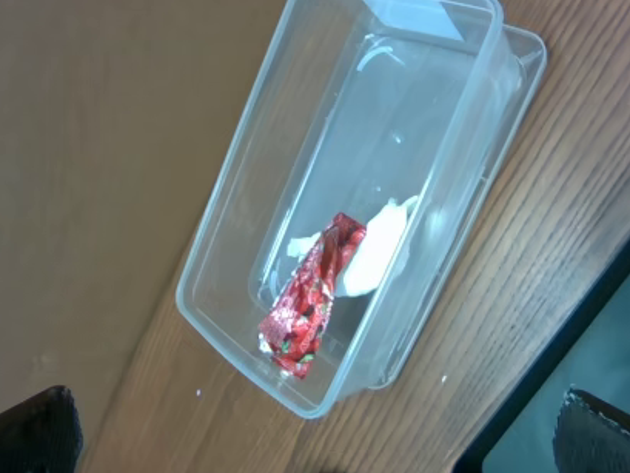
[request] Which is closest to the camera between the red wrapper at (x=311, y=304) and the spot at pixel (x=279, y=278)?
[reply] the red wrapper at (x=311, y=304)
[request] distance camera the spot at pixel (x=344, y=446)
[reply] 45.5 cm
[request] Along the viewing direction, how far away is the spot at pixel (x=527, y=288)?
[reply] 37.6 cm
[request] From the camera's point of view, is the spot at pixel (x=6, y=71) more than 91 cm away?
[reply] no
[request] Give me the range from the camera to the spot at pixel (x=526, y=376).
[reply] 36.8 cm
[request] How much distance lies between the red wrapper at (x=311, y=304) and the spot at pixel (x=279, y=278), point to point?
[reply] 10.6 cm
